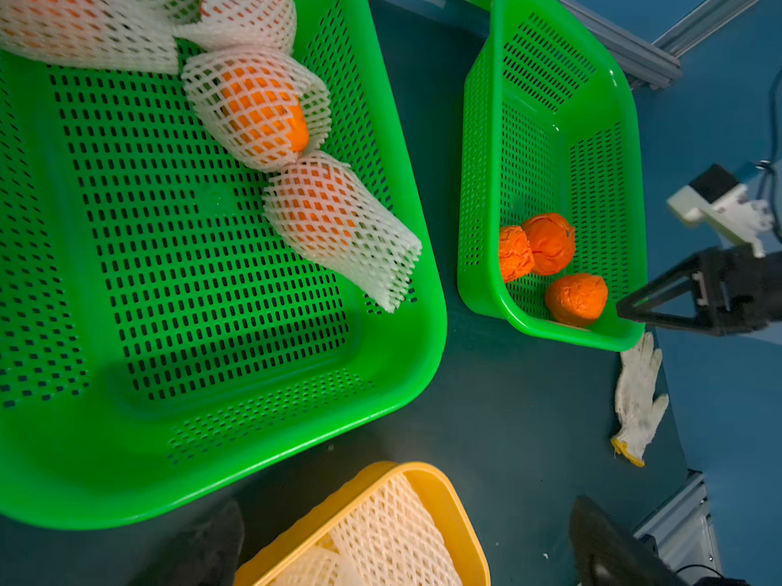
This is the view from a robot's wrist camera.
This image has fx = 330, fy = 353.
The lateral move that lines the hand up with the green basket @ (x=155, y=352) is 18.2 cm to the left.
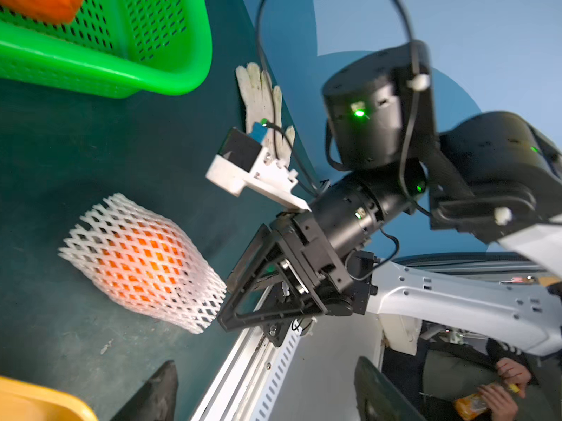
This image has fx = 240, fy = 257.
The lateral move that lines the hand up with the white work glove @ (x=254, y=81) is 2.3 cm to the left.
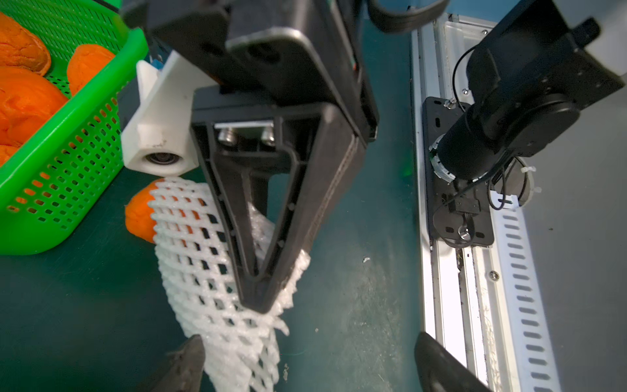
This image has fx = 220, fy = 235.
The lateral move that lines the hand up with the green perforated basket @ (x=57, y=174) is 19.9 cm to the left.
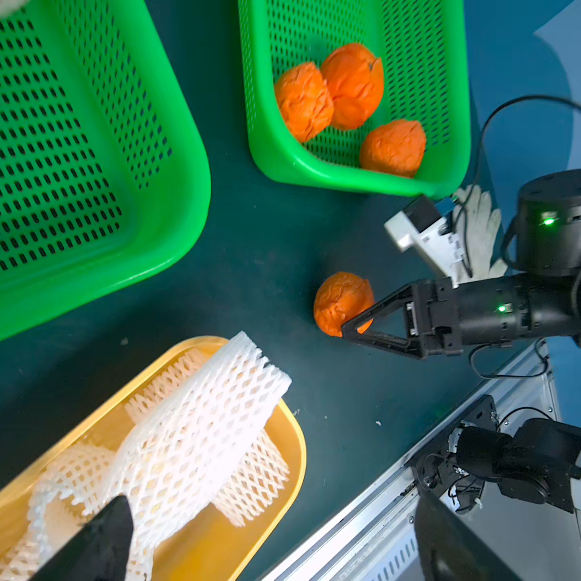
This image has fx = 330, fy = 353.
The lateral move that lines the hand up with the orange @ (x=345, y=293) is 7.5 cm to the right.
